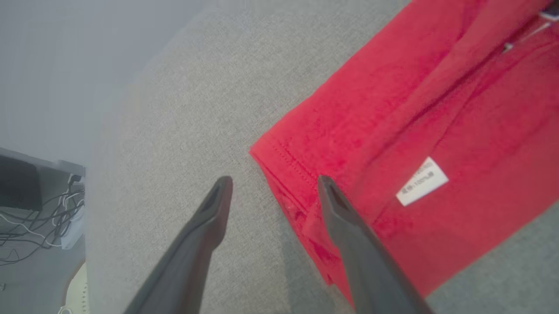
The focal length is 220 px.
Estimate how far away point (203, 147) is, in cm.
18.8
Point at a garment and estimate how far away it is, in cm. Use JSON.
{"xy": [435, 97], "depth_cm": 10.8}
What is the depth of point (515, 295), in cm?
9.4
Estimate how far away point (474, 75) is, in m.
0.11
